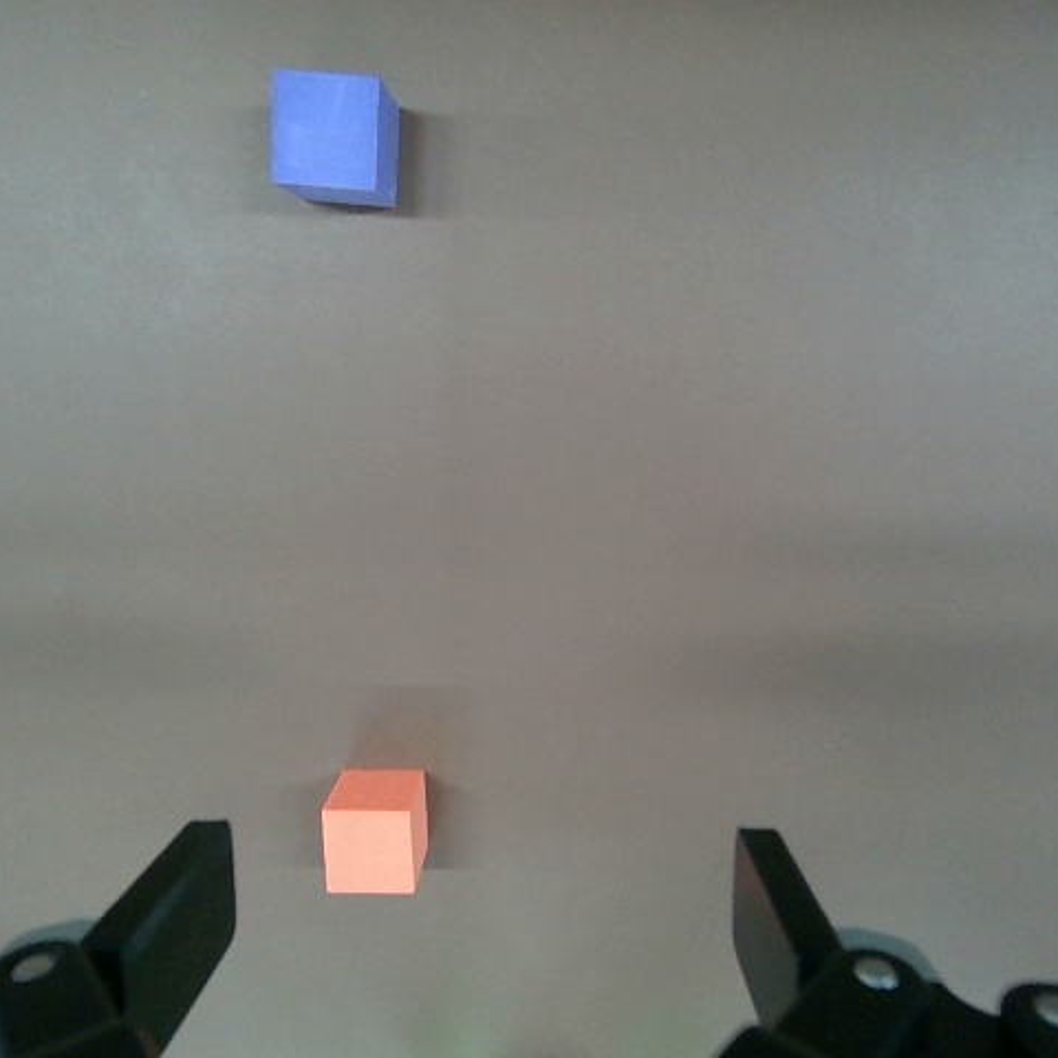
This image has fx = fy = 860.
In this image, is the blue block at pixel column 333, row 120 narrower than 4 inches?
yes
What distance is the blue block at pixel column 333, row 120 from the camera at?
47.6 centimetres
